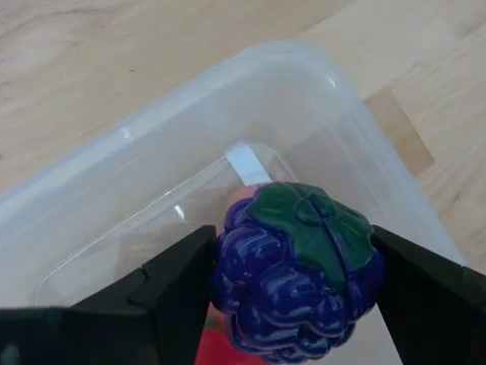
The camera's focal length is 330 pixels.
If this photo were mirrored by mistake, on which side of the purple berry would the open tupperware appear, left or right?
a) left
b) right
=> b
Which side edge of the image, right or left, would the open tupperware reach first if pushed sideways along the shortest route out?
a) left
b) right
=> a
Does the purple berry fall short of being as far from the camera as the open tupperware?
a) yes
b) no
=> a
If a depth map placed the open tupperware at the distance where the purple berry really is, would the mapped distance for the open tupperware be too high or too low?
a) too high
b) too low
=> b
